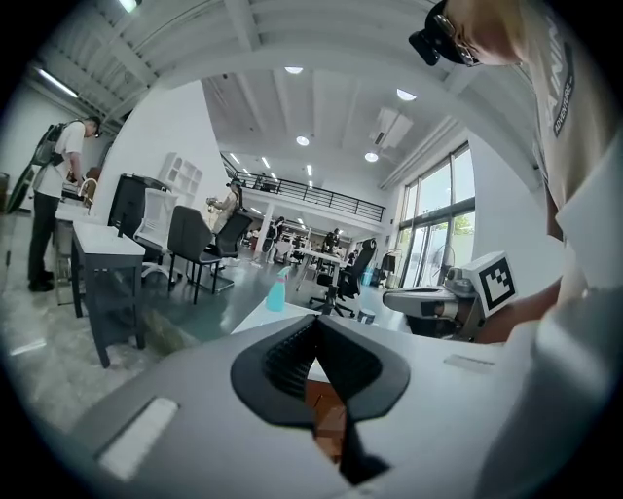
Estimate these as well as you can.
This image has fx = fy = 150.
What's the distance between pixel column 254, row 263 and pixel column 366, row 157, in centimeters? 536
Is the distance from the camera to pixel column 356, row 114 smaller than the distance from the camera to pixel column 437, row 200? no
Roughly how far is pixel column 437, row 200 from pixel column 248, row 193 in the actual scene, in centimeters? 697
